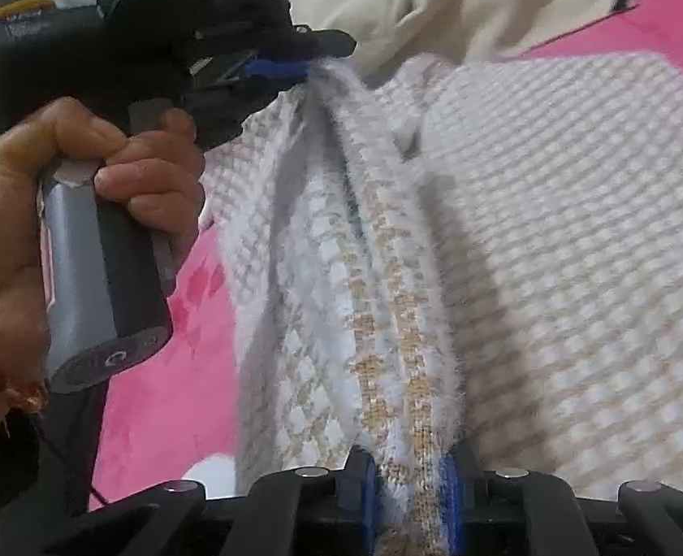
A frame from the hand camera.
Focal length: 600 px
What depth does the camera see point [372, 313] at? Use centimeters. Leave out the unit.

15.2

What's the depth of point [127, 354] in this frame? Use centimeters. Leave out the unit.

19.1

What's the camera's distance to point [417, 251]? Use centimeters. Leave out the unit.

15.9

